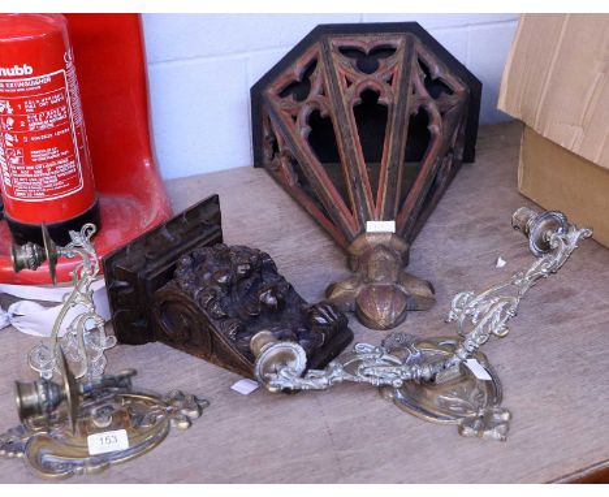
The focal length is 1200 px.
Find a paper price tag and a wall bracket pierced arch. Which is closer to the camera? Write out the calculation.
Paper price tag: at (107, 441), depth ≈ 106.3 cm
Wall bracket pierced arch: at (368, 147), depth ≈ 145.7 cm
Depths: 106.3 < 145.7
Closer: paper price tag
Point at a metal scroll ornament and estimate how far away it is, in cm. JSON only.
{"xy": [436, 358], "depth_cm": 114.9}
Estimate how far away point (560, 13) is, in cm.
128.9
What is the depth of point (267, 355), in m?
1.071
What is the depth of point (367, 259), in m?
1.221
